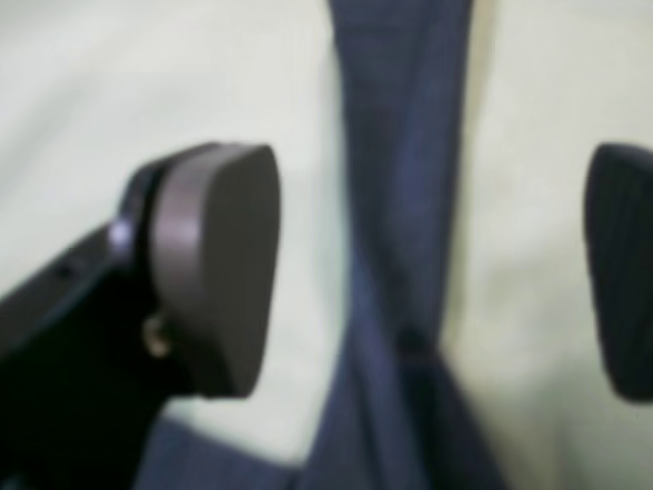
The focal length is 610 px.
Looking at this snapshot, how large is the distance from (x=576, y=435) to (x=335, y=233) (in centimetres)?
10.0

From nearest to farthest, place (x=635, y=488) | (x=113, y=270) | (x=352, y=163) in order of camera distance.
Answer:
(x=113, y=270) < (x=635, y=488) < (x=352, y=163)

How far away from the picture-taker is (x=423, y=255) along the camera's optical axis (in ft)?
0.645

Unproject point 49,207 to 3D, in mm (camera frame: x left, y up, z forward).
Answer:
(105, 15, 255)

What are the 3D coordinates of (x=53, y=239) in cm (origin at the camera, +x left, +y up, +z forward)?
(10.0, 0.3, 24.9)

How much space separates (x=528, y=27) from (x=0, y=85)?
0.227 m

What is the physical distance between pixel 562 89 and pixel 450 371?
0.108 m

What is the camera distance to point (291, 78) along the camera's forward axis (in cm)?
24.6

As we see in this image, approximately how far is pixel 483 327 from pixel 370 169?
6.9 centimetres

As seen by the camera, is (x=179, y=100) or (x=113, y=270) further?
(x=179, y=100)

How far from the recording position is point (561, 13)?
0.217 m

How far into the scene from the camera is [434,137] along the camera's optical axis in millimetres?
210

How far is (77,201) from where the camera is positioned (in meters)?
0.252

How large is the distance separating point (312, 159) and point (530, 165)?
79 millimetres

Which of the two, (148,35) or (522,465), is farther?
(148,35)

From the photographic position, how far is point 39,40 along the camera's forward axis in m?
0.292

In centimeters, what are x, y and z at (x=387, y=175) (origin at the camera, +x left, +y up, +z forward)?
(-2.2, 2.5, 21.2)

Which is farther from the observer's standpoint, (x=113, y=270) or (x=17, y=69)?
(x=17, y=69)

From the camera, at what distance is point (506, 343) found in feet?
0.591

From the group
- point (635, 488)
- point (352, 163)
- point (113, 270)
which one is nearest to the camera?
point (113, 270)

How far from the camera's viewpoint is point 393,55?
22.9 cm

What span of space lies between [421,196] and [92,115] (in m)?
0.147

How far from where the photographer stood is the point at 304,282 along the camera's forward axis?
209mm
